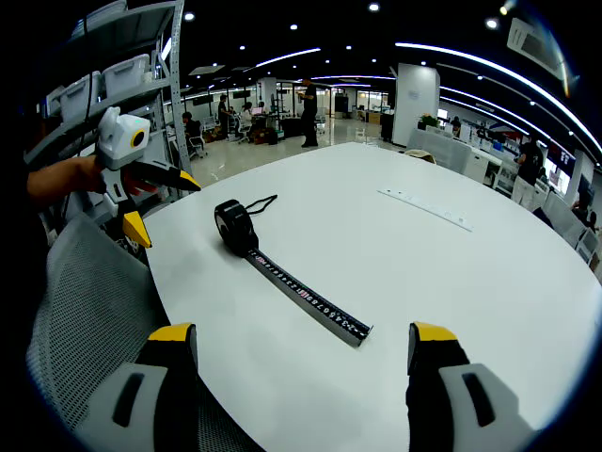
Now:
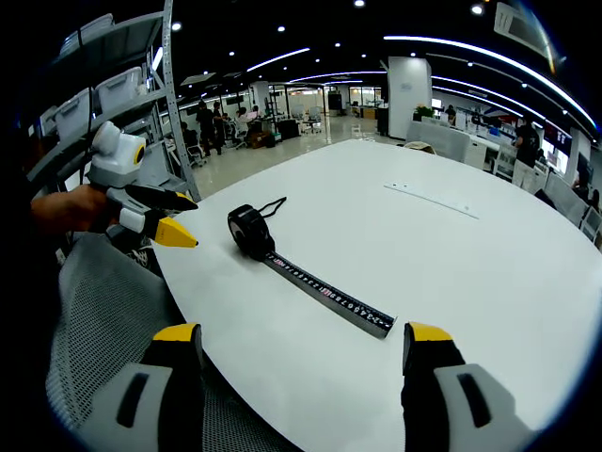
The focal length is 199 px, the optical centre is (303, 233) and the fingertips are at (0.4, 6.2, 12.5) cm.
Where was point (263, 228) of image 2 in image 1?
[247, 224]
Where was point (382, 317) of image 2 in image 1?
[357, 325]
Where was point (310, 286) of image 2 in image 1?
[289, 287]
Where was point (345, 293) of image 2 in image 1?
[322, 296]
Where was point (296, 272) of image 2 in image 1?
[276, 271]
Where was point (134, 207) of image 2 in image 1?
[113, 195]
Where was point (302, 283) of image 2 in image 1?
[281, 283]
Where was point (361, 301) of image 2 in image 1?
[337, 307]
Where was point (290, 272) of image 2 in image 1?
[270, 271]
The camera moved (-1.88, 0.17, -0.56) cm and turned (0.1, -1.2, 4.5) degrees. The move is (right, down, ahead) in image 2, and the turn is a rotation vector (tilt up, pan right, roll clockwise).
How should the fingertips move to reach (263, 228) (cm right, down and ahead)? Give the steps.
Match in image 1: (247, 224)
Lens distortion: too large to triangulate
Estimated depth ≈ 33.0 cm
Right of the camera = (x - centre x) · depth / focal length = (263 - 303) · 33.0 / 199 = -6.6 cm
Down from the camera = (y - centre y) · depth / focal length = (228 - 233) · 33.0 / 199 = -0.8 cm
From the fingertips = (right, down, depth) - fingertips = (-6.6, -0.8, 33.0) - (0.4, 6.2, 12.5) = (-7.0, -7.0, 20.5) cm
Between the fingers? no
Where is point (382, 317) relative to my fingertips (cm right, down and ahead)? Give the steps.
Match in image 1: (357, 325)
Lens distortion: too large to triangulate
Estimated depth ≈ 21.8 cm
Right of the camera ≈ 9.8 cm
Down from the camera ≈ 10.5 cm
From the fingertips = (right, down, depth) - fingertips = (9.8, 10.5, 21.8) - (0.4, 6.2, 12.5) = (9.4, 4.3, 9.3) cm
Between the fingers? no
